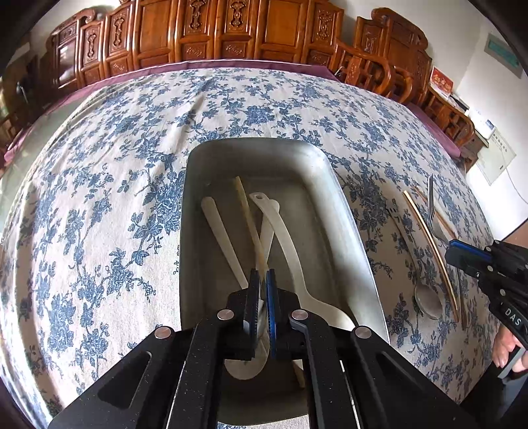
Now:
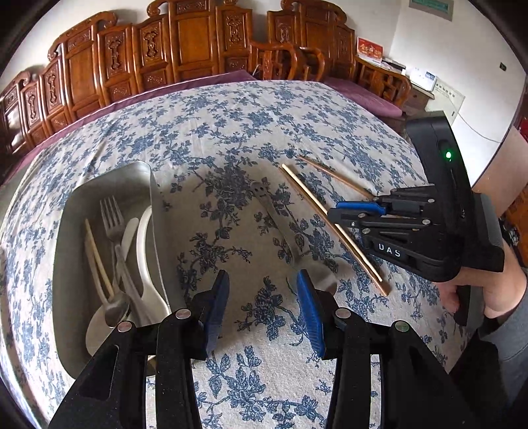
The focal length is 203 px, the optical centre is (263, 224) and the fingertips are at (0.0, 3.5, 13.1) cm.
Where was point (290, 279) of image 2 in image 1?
[416, 298]
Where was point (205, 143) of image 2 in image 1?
[335, 141]
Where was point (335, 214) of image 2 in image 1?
[453, 254]
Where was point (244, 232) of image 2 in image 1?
[386, 248]
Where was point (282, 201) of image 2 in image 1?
[408, 227]
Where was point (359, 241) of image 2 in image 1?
[450, 276]
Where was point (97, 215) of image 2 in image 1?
[215, 183]
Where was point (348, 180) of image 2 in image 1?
[443, 220]
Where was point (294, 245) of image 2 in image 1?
[417, 269]
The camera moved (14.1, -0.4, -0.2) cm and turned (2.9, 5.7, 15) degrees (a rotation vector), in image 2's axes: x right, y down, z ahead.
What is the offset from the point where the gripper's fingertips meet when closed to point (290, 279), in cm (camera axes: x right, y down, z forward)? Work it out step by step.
In image 1: (416, 298)
Lens distortion: too large to triangulate
Depth ≈ 18.3 cm
Right of the camera ≈ 2.5 cm
Down from the camera ≈ 5.1 cm
From the fingertips = (right, down, depth) - fingertips = (2.5, 5.1, 18.3) - (0.0, 3.5, 13.1) = (2.5, 1.6, 5.2) cm
Would closing now pinch that exact spot? no
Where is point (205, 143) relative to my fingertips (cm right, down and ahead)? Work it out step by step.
In image 1: (335, 141)
Lens distortion: too large to triangulate
Depth ≈ 29.8 cm
Right of the camera ≈ -9.4 cm
Down from the camera ≈ -13.0 cm
From the fingertips = (right, down, depth) - fingertips = (-9.4, -13.0, 29.8) - (0.0, 3.5, 13.1) = (-9.4, -16.5, 16.7) cm
Would closing now pinch that exact spot? no
